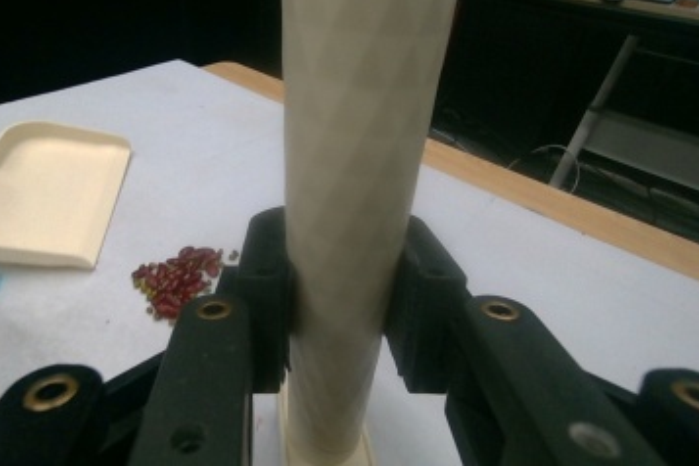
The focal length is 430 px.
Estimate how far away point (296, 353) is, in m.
0.101
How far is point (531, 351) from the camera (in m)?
0.061
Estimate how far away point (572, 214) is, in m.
0.424
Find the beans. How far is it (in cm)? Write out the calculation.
Pixel: (179, 277)
Opposite edges: (148, 298), (221, 253)
Apparent size = √((221 - 148)² + (298 - 253)²) = 86 px
Real size ≈ 6.3 cm
Distance from the camera = focal length · real size / apparent size = 430 · 6.3 / 86 = 31.5 cm
